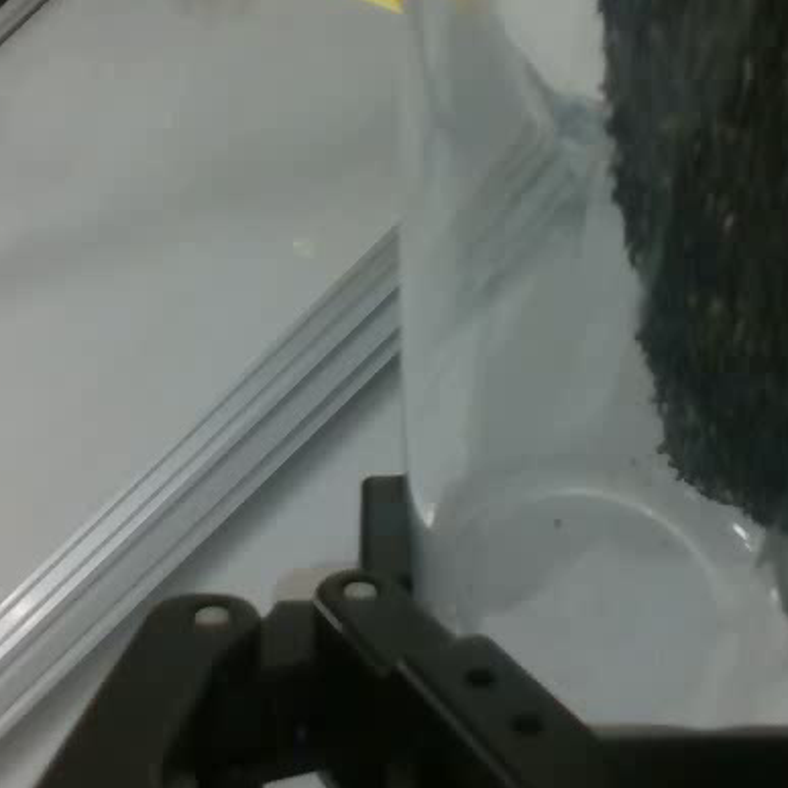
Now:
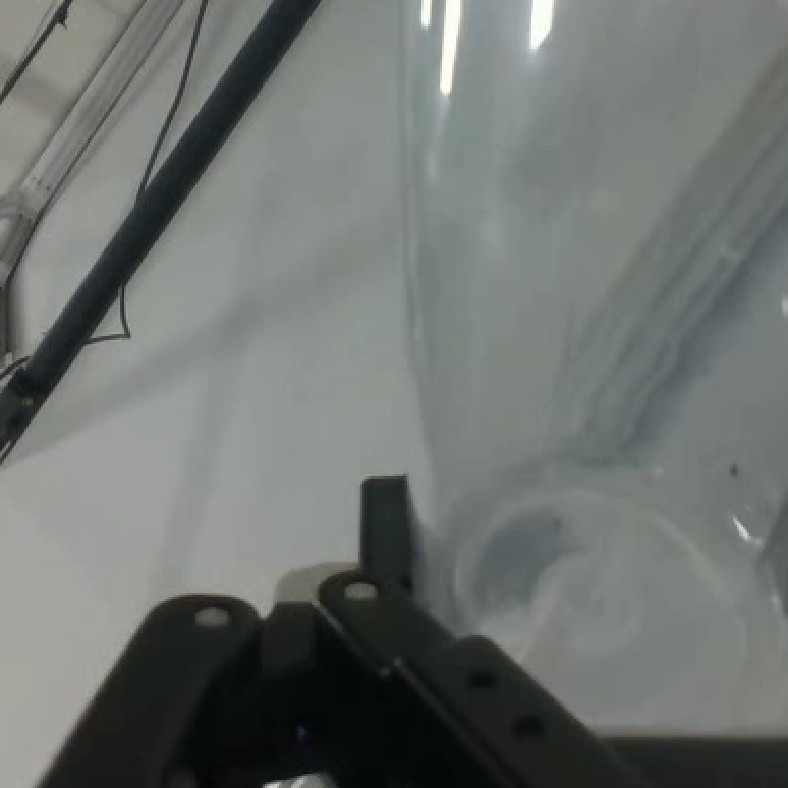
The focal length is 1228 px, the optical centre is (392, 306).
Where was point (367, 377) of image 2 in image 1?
[32, 383]
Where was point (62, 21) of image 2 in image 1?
out of view
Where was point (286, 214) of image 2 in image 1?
out of view
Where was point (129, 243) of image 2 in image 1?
out of view
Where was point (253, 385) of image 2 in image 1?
out of view
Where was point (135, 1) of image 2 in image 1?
out of view
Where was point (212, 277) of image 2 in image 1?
out of view
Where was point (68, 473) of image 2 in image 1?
out of view
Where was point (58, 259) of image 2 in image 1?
out of view
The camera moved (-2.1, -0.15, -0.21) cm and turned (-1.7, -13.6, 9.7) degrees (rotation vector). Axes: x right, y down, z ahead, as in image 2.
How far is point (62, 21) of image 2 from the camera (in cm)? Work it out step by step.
In image 1: out of view, so can't triangulate
Estimated depth ≈ 362.1 cm
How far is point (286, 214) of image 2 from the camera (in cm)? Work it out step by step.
In image 1: out of view, so can't triangulate
Estimated depth ≈ 177.8 cm
